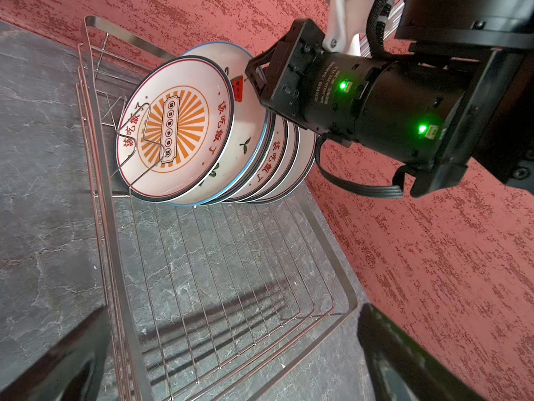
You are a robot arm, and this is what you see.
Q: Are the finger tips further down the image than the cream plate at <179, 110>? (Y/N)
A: Y
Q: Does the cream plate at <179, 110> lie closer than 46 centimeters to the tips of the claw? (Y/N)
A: Y
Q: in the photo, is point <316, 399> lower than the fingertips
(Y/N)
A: Y
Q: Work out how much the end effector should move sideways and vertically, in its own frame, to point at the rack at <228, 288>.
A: Left: 0.5 centimeters; down: 20.6 centimeters
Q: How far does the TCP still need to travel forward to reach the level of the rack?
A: 19.2 centimeters
